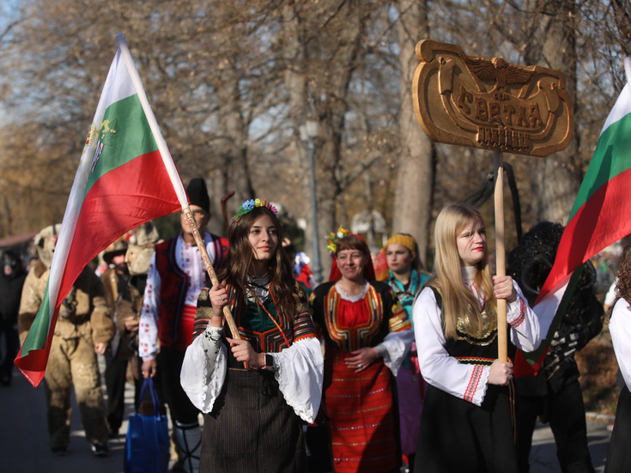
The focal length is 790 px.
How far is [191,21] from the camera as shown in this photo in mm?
14521

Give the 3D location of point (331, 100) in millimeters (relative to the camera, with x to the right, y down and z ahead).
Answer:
(303, -2555, 14760)

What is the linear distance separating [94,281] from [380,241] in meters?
39.9

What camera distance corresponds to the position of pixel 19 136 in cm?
2693

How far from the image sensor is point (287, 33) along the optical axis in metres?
11.6

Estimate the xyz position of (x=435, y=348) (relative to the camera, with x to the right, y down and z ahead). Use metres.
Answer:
(0.54, 0.50, 3.57)

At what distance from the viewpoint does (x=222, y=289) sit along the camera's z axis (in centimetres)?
342

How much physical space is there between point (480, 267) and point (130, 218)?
1.72m

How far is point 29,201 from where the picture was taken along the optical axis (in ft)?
147

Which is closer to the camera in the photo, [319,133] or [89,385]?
[89,385]

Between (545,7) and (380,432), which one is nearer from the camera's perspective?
(380,432)

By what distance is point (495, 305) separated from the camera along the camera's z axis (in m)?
3.66

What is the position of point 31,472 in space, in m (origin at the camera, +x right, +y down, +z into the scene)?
(-2.30, 1.91, 6.27)

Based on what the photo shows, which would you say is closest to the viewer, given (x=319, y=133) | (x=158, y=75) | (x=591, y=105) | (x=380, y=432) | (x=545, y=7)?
(x=380, y=432)

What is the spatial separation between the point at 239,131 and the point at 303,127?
588 centimetres

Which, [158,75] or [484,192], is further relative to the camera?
[158,75]

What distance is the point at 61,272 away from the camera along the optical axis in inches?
144

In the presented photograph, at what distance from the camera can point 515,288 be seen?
3.50 m

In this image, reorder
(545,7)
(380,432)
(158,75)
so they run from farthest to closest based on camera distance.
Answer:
(158,75), (545,7), (380,432)

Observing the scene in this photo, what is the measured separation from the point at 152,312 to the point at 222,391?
1.77 meters

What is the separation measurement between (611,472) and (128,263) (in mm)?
4668

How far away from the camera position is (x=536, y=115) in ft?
12.3

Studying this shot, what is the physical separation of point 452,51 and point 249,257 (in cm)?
134
